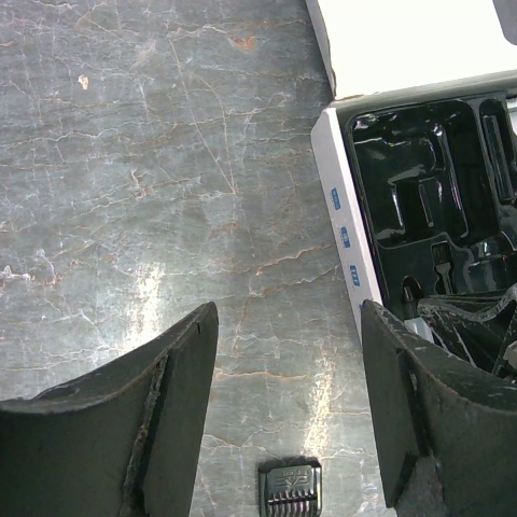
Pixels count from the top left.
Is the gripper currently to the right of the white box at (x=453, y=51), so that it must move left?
no
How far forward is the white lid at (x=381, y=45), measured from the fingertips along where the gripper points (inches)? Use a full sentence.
The approach depth from the fingertips to the white lid at (x=381, y=45) is about 8.6 inches.
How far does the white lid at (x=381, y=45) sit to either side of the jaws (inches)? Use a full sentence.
The horizontal offset in the image from the tool tip to the white lid at (x=381, y=45) is 2.5 inches right.
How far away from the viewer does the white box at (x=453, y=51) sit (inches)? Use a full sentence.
The range from the camera to the white box at (x=453, y=51) is 11.9 inches.
